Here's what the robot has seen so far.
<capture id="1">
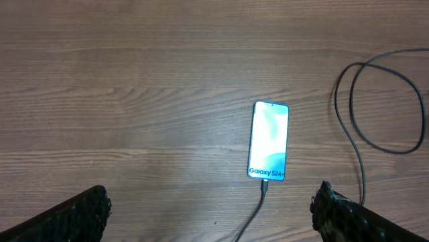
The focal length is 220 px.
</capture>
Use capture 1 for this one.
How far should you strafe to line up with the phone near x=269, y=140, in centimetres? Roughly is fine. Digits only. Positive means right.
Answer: 11
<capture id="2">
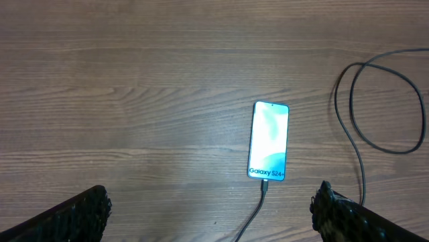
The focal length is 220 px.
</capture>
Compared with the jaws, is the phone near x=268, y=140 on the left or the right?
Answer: right
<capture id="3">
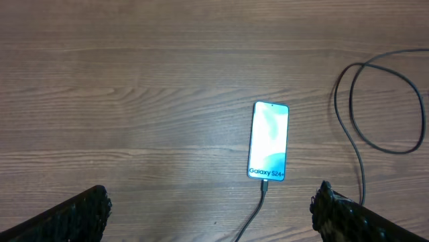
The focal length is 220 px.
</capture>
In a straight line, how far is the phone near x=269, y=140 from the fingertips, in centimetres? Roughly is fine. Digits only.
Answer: 37
